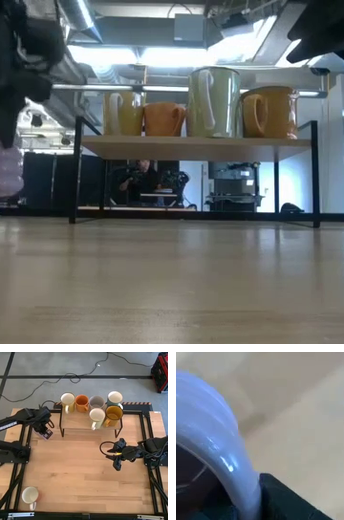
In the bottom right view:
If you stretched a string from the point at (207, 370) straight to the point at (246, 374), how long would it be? 3.0 cm
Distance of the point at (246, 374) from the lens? 22.4 cm
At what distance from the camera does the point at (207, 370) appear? 21.9 cm
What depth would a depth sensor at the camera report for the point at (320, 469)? 24.8 cm
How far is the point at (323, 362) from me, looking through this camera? 23.2 cm
